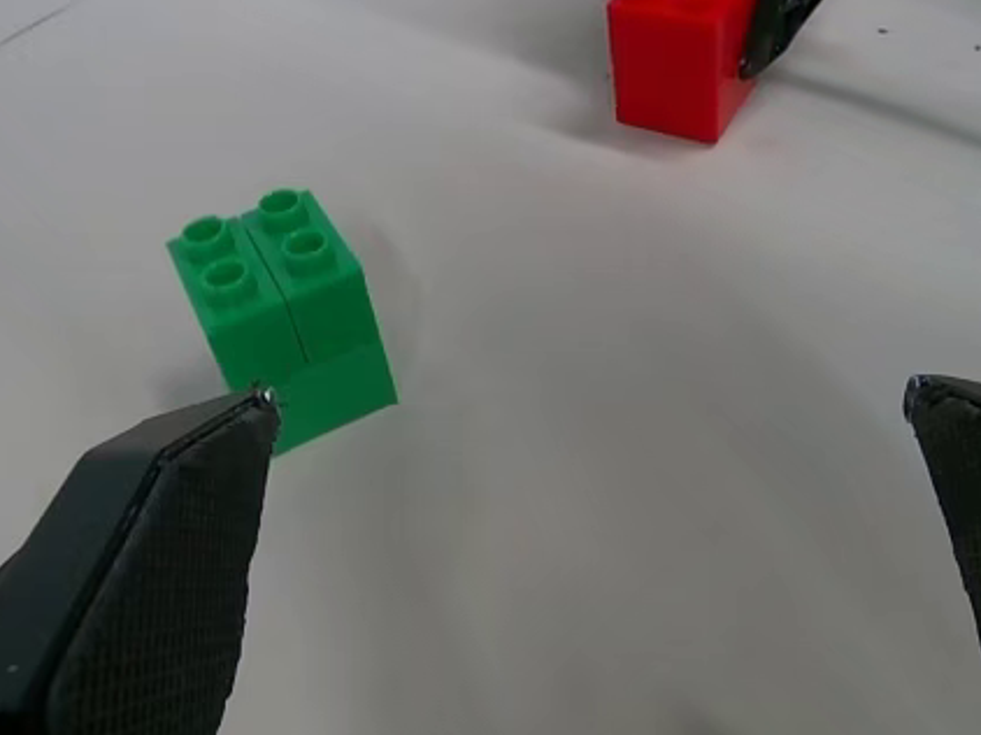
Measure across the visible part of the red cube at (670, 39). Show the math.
Real size ≈ 3.4 cm
Edges: (610, 34), (742, 45)
Size in pixels = √((742 - 610)² + (45 - 34)²) = 132 px
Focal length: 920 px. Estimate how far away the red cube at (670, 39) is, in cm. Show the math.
Depth = focal length · real size / size in pixels = 920 · 3.4 / 132 = 23.7 cm
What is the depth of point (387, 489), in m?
0.181
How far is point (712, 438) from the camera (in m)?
0.180
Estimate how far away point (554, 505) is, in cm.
17.3
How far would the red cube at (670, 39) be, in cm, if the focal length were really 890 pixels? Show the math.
Depth = focal length · real size / size in pixels = 890 · 3.4 / 132 = 22.9 cm
